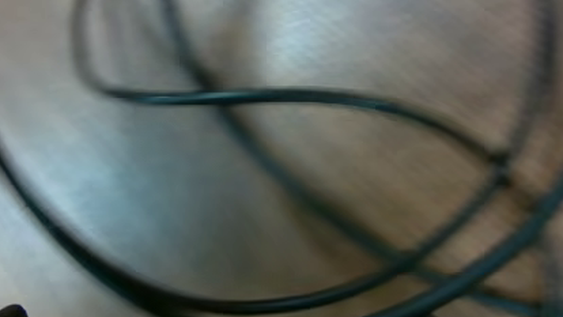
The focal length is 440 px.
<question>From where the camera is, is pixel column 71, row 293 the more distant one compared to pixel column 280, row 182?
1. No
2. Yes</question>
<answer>2</answer>
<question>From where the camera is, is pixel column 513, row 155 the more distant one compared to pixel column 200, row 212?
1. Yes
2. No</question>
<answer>2</answer>
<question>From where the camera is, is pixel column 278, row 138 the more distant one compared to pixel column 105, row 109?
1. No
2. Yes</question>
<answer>1</answer>
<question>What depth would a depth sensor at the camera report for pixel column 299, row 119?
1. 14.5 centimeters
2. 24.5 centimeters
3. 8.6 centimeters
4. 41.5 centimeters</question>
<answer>1</answer>
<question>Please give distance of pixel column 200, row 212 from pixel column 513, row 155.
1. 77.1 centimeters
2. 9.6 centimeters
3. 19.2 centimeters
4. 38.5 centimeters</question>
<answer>2</answer>
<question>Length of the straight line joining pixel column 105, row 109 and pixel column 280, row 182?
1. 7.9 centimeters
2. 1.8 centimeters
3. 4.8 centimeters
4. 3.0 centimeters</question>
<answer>1</answer>
